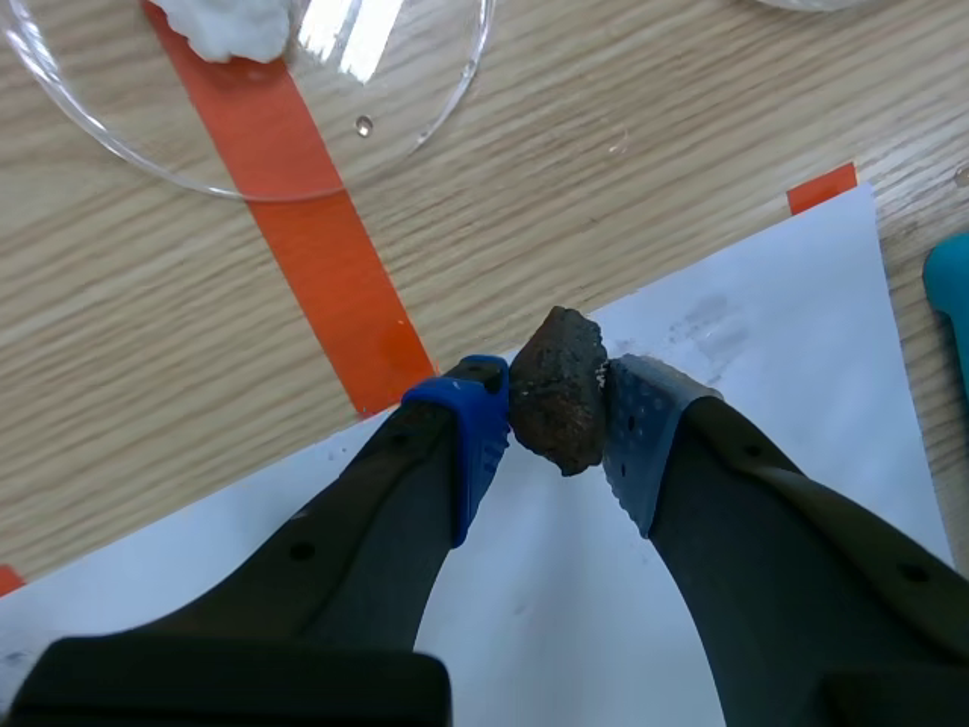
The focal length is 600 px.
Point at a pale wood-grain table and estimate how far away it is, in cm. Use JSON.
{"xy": [635, 138], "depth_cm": 13.6}
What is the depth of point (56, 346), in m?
0.12
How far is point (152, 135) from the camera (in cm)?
11.7
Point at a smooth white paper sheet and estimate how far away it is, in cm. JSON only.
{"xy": [756, 318], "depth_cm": 14.9}
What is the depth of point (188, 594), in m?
0.14
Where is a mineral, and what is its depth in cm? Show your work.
Position in the image: (557, 380)
Opposite edges: (555, 463), (560, 306)
Span in the image = √((560 − 555)² + (463 − 306)²) = 157 px
Actual span ≈ 3.6 cm
Distance from the camera = focal length × actual span ÷ span in the image = 600 × 3.6 ÷ 157 = 13.8 cm
